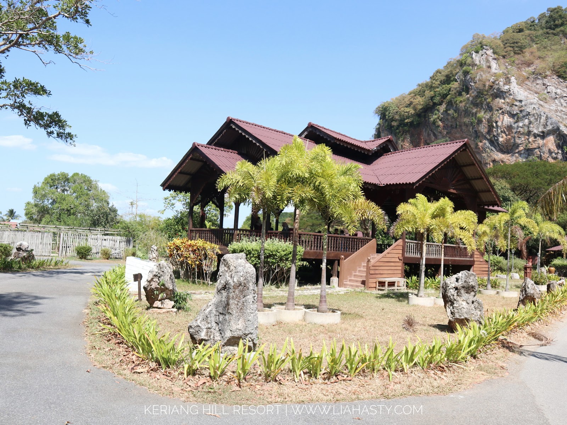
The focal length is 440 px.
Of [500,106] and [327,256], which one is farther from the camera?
[500,106]

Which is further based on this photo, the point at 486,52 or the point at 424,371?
the point at 486,52

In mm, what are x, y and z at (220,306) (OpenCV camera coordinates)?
(-972, 1450, 6801)

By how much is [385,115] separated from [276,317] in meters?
72.9

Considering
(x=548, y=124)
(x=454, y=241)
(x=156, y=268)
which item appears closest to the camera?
(x=156, y=268)

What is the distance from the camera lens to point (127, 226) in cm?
3297

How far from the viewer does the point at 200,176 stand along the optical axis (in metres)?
21.7

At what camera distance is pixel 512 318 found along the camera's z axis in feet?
31.5

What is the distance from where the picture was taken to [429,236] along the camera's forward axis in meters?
21.2

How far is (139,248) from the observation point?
28.5 metres

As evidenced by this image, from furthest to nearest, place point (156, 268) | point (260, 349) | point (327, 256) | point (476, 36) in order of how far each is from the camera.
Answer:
point (476, 36) > point (327, 256) > point (156, 268) > point (260, 349)

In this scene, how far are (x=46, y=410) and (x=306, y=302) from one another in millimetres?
9253

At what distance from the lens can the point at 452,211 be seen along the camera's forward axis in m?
15.5

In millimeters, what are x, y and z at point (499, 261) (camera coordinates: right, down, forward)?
(15144, 3416, 31047)

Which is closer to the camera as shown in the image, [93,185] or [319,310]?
[319,310]

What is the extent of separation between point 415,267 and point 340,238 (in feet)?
18.5

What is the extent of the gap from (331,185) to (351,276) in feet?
26.8

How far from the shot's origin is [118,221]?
51312 mm

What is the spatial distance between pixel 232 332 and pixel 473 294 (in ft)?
19.9

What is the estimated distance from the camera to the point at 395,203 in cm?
2214

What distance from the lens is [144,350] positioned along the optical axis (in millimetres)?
6293

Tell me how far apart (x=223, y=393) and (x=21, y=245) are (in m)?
17.8

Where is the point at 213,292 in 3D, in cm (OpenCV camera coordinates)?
(-228, 260, 1435)
